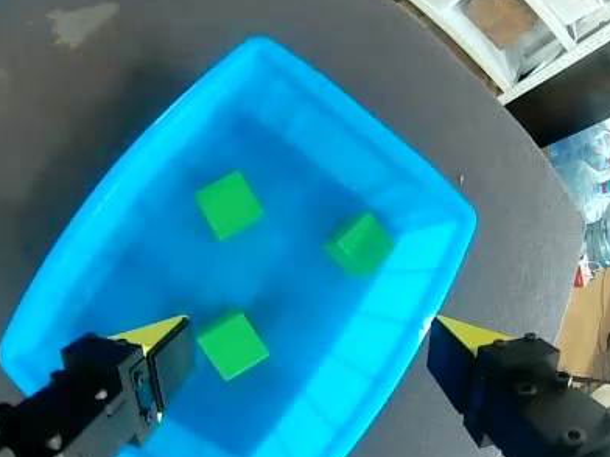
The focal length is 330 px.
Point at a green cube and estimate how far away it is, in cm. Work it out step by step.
Position in the image: (227, 202)
Edges: (216, 182), (242, 228)
Size in the image = sqrt((242 - 216)^2 + (228 - 182)^2) = 53 px
Actual size ≈ 2.9 cm
Distance = focal length * actual size / size in the image = 330 * 2.9 / 53 = 18.1 cm
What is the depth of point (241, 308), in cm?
19.2
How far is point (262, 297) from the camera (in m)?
0.197
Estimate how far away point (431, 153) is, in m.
0.267
